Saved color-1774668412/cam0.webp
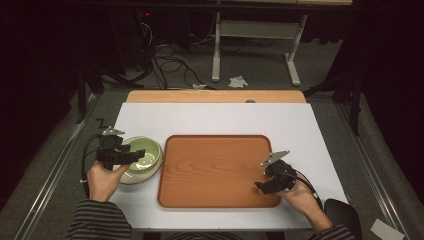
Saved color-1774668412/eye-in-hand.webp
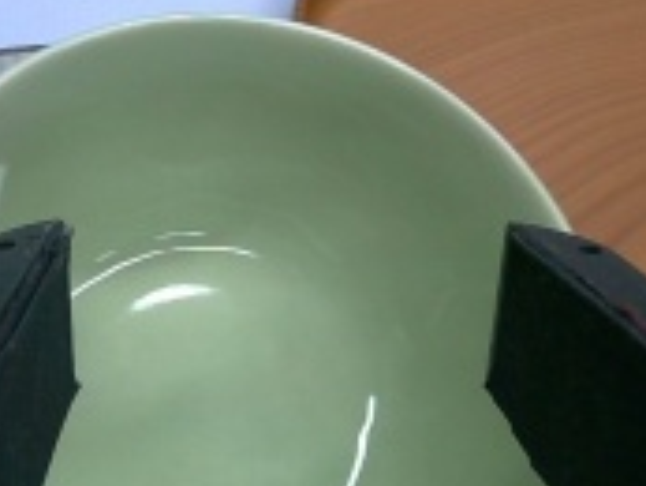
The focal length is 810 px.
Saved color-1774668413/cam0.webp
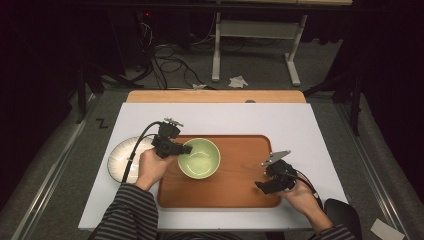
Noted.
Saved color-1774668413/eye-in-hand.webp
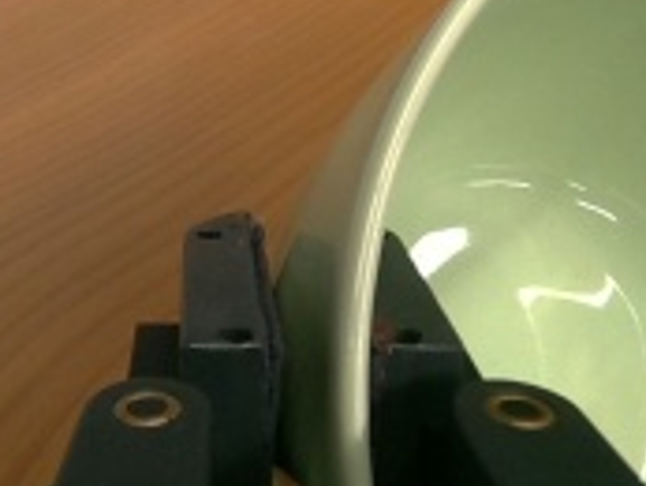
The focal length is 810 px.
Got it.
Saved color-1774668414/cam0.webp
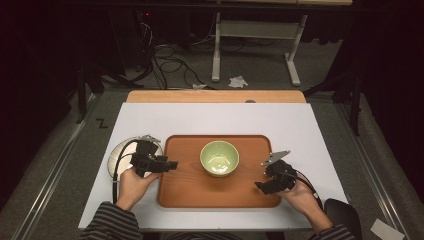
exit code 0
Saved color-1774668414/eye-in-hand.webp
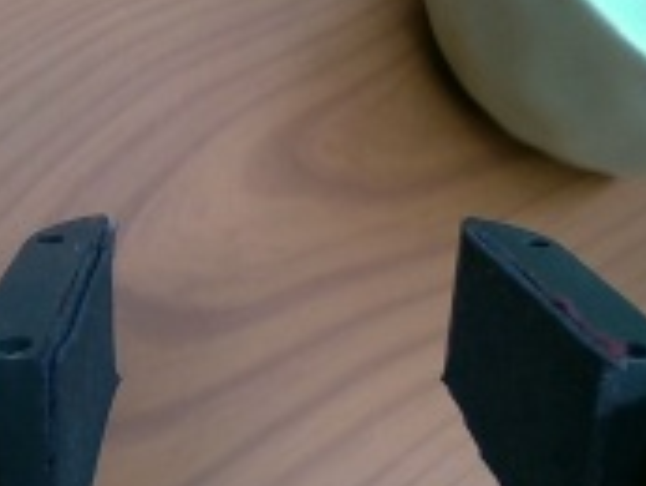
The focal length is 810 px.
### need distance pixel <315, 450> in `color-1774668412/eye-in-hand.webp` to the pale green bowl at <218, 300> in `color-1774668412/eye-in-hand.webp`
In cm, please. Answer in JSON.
{"estimate_cm": 4.1}

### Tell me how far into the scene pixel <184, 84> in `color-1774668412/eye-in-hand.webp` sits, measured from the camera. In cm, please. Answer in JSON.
{"estimate_cm": 15.5}

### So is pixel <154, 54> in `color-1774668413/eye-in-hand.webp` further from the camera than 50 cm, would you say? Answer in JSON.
{"estimate": false}

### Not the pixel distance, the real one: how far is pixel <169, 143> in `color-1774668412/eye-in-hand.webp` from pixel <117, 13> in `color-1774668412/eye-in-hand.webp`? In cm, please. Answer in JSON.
{"estimate_cm": 8.2}

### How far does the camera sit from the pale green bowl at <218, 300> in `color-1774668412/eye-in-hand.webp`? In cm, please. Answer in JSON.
{"estimate_cm": 19.1}

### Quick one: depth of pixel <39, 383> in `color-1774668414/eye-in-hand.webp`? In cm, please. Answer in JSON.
{"estimate_cm": 7.1}

